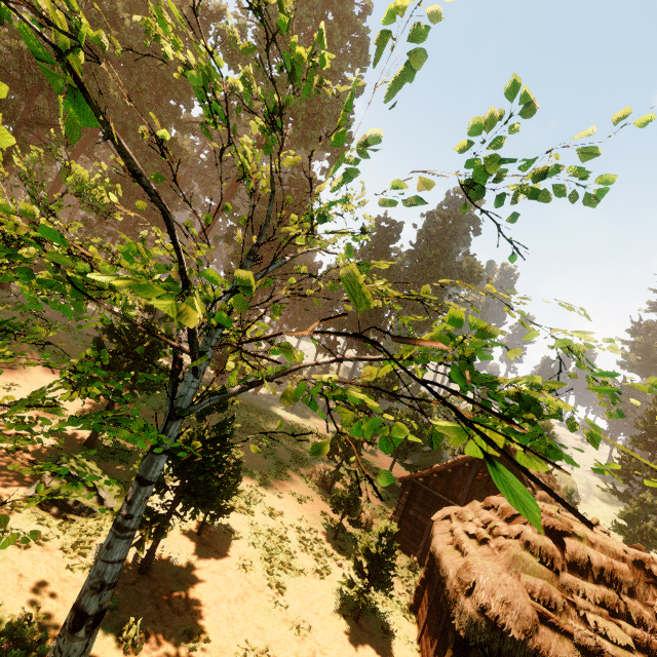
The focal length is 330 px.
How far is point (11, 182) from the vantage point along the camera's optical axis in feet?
177

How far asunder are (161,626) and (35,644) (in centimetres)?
289

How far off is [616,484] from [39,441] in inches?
4297

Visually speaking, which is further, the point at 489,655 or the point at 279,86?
the point at 279,86

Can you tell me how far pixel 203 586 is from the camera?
1083cm

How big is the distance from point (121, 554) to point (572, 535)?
11747 mm

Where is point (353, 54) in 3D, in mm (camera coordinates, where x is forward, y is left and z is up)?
(38812, -2972, 32324)

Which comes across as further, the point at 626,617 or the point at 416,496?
the point at 416,496

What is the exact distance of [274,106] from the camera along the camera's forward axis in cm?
556

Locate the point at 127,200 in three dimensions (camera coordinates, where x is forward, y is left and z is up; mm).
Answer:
(36938, 22567, 14371)

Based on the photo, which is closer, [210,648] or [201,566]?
[210,648]

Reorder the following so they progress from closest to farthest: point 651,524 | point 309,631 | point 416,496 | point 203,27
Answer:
1. point 309,631
2. point 416,496
3. point 651,524
4. point 203,27

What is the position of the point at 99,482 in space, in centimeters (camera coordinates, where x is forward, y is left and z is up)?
(1230, 859, -578)

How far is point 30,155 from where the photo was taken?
12.2m

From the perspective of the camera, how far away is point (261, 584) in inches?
470

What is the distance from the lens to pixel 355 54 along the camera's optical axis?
38.6 m

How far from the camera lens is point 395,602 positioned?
1395cm

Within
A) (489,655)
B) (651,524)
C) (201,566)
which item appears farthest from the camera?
(651,524)

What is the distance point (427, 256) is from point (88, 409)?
51.4 m

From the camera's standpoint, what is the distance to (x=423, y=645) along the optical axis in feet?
38.2

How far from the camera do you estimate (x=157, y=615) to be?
9.14 m

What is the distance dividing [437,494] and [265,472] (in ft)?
35.3

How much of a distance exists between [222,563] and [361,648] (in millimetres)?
5526
